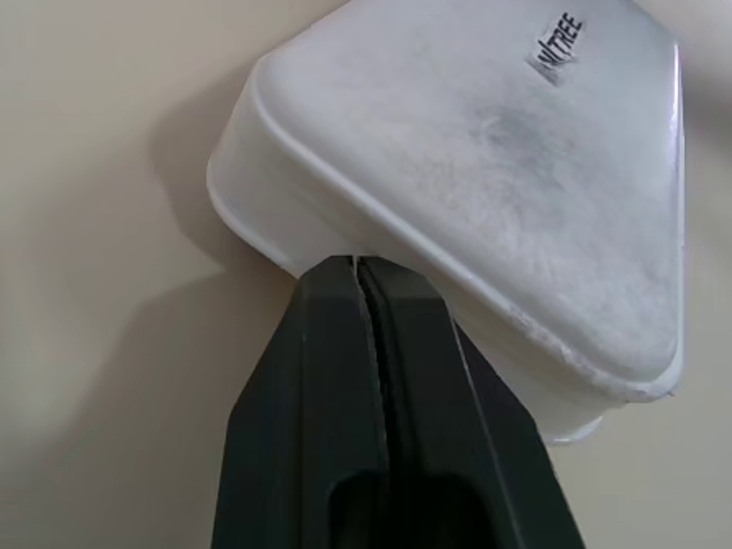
Input: Let me know the depth of point [392, 436].
Output: 6.3 cm
Input: Let me know the depth of point [521, 222].
Output: 10.6 cm
Input: Let me know the depth of point [416, 235].
Output: 9.8 cm
Input: Let me know the depth of point [120, 344].
Output: 9.9 cm
Input: Let me know the depth of point [159, 333].
Output: 10.3 cm
Input: Let me know the depth of point [210, 259].
Output: 11.7 cm
